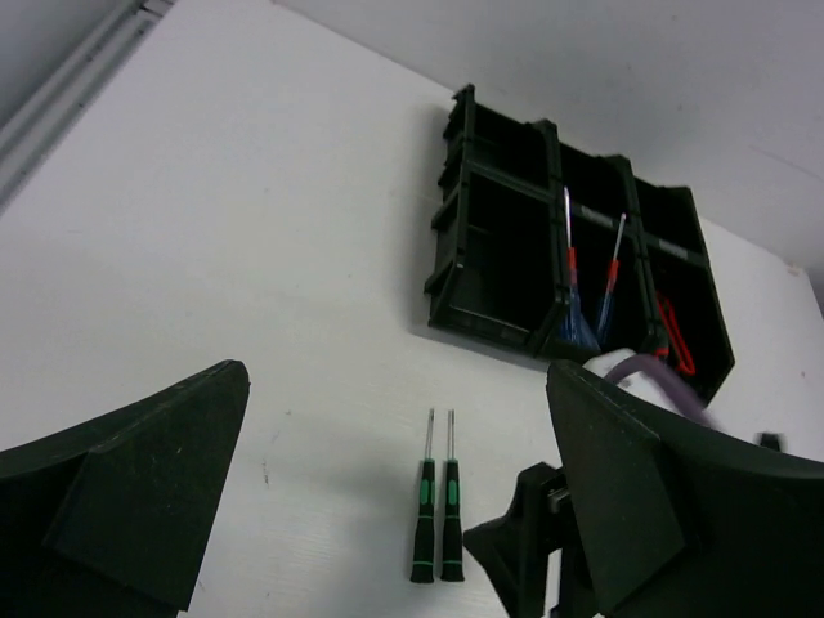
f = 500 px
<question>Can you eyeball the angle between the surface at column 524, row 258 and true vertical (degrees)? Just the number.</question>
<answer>2</answer>
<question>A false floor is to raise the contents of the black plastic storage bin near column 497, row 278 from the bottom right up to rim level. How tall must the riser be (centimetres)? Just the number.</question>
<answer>7.3</answer>
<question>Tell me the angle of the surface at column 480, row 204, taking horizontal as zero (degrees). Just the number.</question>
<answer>87</answer>
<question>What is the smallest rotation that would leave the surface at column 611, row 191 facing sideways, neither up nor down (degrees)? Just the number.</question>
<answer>11</answer>
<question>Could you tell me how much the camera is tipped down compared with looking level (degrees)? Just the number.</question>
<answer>53</answer>
